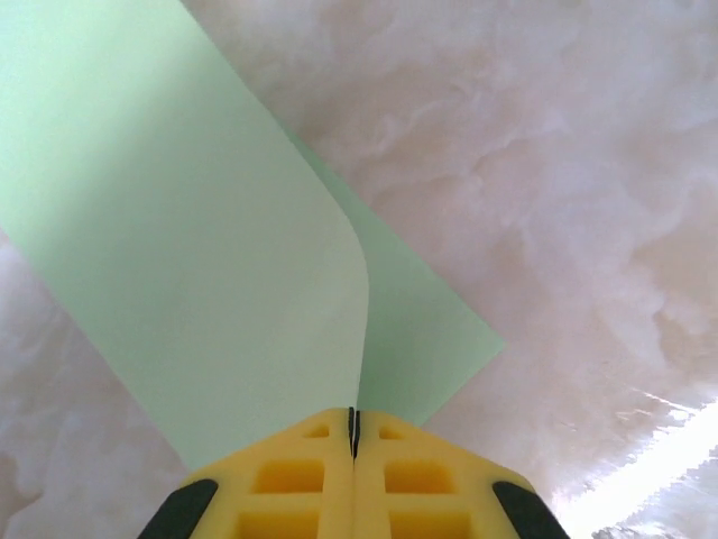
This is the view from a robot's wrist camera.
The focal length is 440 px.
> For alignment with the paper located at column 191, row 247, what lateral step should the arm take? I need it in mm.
left 57
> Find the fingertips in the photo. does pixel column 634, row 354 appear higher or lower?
higher
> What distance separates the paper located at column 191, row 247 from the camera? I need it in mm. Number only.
152
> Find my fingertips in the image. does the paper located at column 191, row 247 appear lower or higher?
higher
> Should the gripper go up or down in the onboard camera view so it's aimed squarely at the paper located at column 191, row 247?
up
